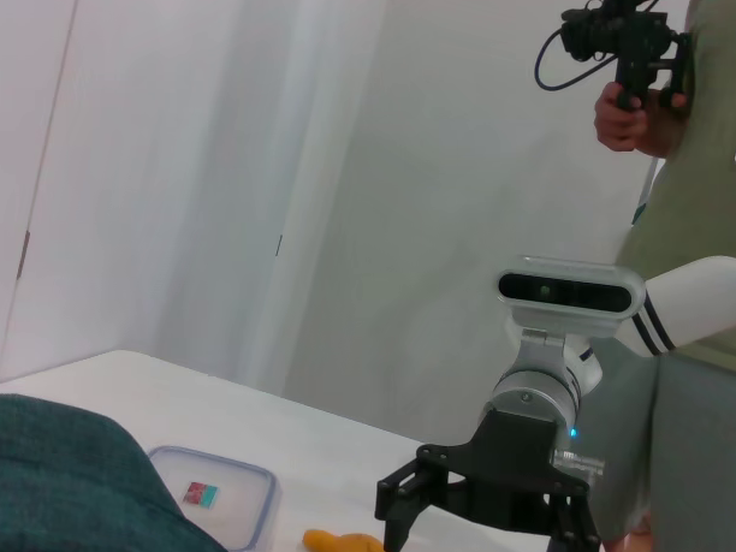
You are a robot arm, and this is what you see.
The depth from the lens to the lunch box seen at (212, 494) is 56.2 centimetres.
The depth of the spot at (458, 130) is 162.7 centimetres.
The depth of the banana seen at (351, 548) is 50.9 centimetres.
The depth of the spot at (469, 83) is 161.5 centimetres.
